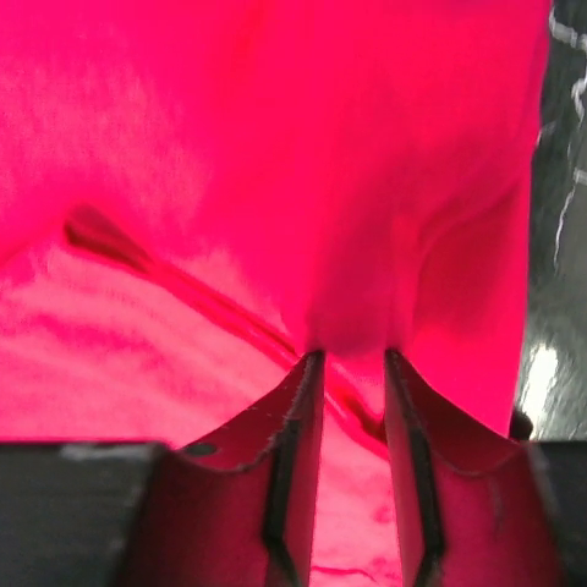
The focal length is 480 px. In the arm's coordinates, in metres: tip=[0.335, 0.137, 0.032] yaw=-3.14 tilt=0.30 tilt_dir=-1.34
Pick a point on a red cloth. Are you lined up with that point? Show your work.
Red cloth: at (322, 155)
Spot straight below the gripper: (355, 337)
Gap right in the picture ≈ -0.009 m
Gap up in the picture ≈ 0.060 m
Picture right, in the arm's axes = (cos(yaw), sin(yaw)) = (cos(-3.14), sin(-3.14)) = (-1.000, -0.002)
Picture up, in the arm's axes = (-sin(yaw), cos(yaw)) = (0.002, -1.000)
Move = gap right × picture right + gap up × picture up = -0.009 × (-1.000, -0.002) + 0.060 × (0.002, -1.000) = (0.009, -0.060) m
Target = tip + move = (0.335, 0.137) + (0.009, -0.060) = (0.344, 0.077) m
Length of the move = √(0.009² + (-0.060)²) = 0.061 m
Lined up (within 0.02 m)? 0.061 ≥ 0.02, so no
